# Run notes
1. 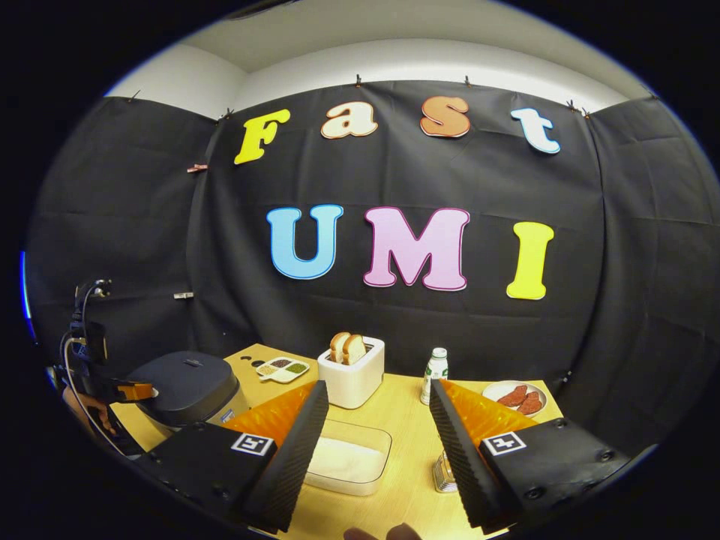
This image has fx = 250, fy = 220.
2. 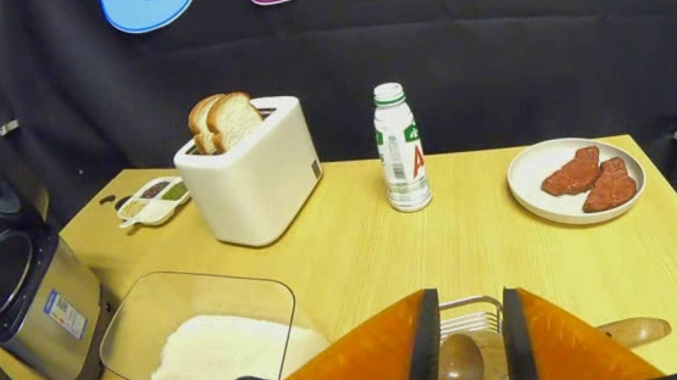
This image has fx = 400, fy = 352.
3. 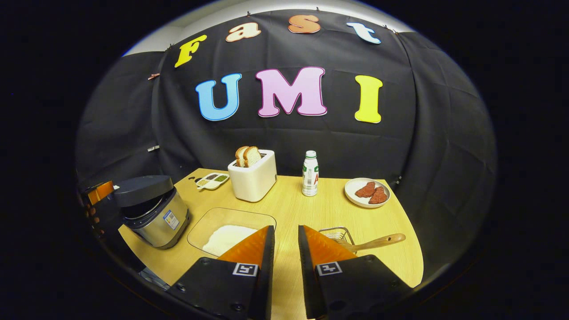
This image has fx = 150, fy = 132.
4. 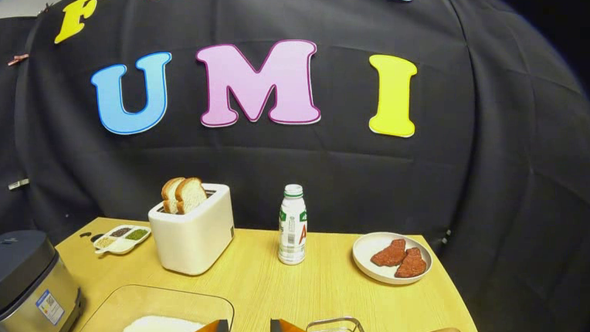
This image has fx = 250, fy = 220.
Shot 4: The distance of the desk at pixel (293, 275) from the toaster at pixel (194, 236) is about 238 mm.
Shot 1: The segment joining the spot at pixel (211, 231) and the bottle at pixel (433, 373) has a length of 1201 mm.
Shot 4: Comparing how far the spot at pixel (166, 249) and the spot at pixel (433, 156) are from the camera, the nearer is the spot at pixel (166, 249).
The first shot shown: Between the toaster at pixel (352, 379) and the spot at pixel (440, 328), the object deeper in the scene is the spot at pixel (440, 328).
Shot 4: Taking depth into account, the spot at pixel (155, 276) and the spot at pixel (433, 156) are 935 mm apart.
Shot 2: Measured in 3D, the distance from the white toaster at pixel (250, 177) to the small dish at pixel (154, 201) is 311 mm.
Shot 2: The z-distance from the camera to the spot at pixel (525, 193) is 512 mm.
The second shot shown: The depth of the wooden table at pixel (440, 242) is 490 mm.
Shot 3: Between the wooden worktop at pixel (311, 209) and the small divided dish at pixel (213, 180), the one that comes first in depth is the wooden worktop.
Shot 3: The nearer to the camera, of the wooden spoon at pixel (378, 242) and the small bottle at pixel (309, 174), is the wooden spoon.
